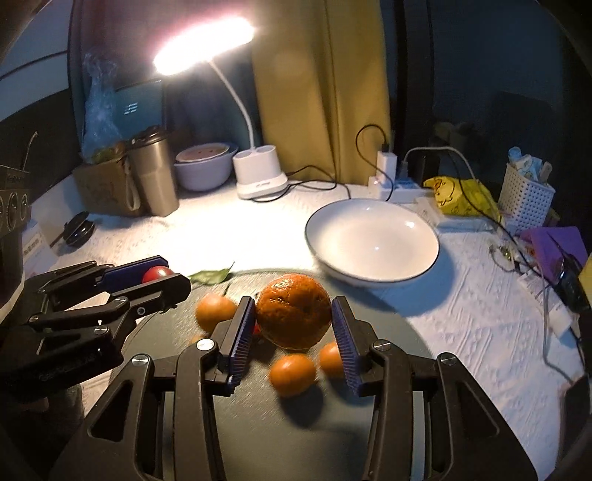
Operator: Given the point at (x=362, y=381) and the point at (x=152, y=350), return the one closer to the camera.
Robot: The point at (x=362, y=381).
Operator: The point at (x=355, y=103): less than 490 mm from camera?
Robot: Yes.
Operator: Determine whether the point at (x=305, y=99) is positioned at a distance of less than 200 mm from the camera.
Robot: No.
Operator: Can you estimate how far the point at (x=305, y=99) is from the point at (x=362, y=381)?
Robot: 426 mm.
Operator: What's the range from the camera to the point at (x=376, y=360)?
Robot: 71 mm.
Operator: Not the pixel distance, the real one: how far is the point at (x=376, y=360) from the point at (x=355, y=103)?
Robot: 416 mm.
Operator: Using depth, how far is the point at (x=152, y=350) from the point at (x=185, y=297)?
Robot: 117 mm.
